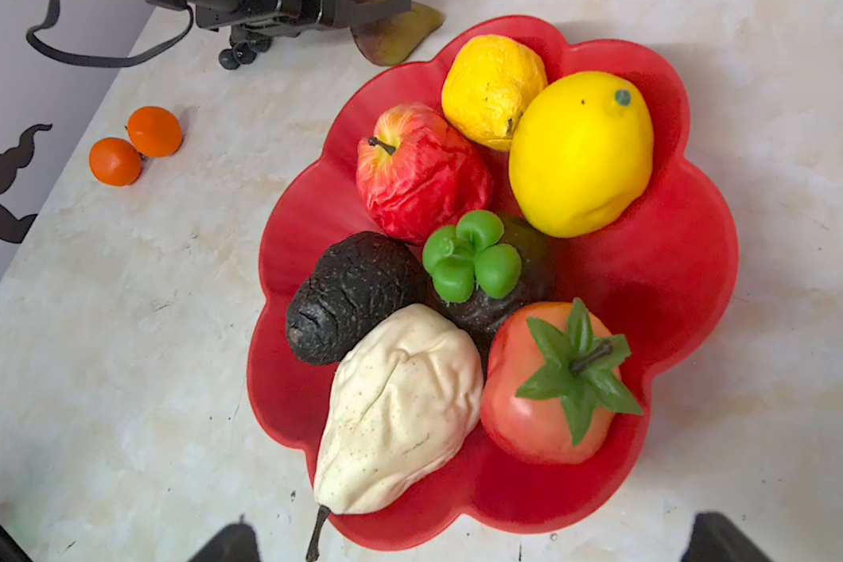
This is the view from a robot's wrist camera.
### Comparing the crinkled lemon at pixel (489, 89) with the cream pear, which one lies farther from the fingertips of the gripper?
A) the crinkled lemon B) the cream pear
A

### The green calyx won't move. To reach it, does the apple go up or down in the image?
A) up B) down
B

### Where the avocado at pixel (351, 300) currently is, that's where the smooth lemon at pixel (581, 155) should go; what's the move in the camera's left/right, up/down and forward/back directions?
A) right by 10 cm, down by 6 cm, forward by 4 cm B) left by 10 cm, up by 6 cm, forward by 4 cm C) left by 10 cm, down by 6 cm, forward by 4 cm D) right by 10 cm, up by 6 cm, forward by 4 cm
C

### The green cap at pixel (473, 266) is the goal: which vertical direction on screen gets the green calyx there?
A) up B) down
A

